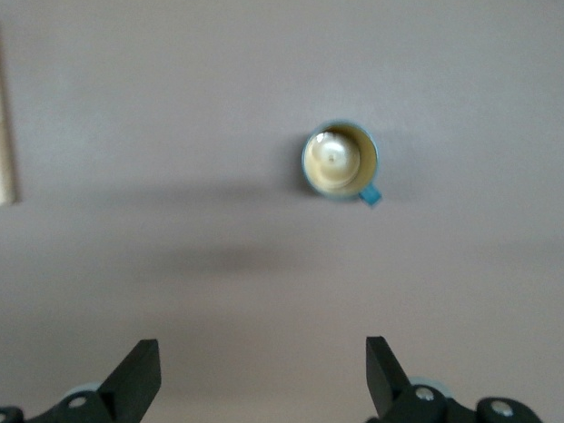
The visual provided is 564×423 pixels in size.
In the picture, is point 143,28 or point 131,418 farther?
point 143,28

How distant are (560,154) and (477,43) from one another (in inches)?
7.07

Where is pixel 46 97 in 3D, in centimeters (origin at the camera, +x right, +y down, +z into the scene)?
(-31.6, -15.3, 47.5)

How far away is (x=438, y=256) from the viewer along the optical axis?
0.473 metres

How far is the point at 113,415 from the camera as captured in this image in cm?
11.2

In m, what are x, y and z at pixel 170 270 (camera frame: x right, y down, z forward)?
(-0.159, 0.083, 0.501)

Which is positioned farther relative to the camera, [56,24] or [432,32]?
[56,24]

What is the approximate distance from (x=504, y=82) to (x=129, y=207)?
0.519 metres

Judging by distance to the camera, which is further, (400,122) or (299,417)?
(299,417)

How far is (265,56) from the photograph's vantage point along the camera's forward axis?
1.472 ft

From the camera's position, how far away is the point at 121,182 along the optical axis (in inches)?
19.14

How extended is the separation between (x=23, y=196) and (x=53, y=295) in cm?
15.0

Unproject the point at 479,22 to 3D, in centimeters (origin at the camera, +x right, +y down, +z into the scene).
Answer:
(24.2, -23.3, 42.6)

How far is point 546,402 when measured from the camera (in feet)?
1.622

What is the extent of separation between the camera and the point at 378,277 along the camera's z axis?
48.3 centimetres

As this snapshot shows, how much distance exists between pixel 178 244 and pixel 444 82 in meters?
0.412

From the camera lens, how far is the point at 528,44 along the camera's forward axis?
0.426 metres

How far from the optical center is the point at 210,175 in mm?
477

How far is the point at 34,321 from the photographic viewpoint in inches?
20.76

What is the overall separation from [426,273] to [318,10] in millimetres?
372

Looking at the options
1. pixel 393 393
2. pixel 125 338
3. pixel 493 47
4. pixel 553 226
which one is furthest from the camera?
pixel 125 338

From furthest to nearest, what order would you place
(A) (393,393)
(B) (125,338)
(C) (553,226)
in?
(B) (125,338), (C) (553,226), (A) (393,393)

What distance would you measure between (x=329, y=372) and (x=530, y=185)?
0.377m
